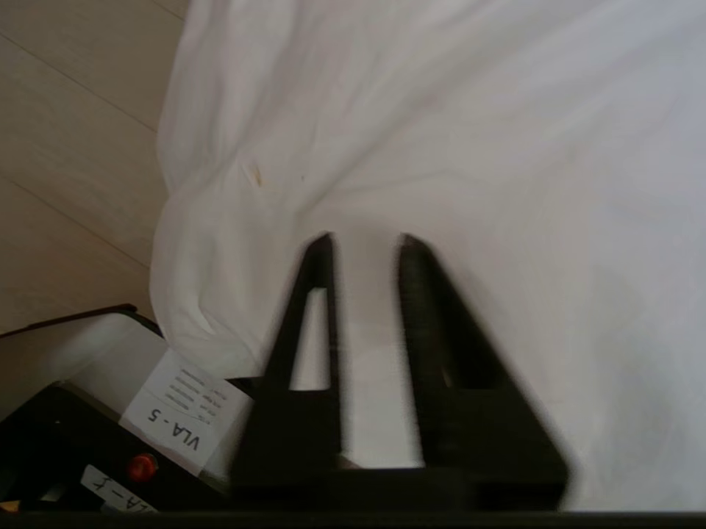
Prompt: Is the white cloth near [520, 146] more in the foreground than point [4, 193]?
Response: yes

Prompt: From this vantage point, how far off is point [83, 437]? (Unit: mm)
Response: Maybe 489 millimeters.

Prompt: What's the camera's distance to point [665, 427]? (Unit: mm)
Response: Estimated at 158 millimeters.

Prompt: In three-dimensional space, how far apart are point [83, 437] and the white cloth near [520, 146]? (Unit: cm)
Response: It's about 52.7 centimeters.

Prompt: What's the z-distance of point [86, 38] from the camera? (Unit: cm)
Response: 81.3 centimeters or so.

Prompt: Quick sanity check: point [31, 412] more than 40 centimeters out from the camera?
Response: yes

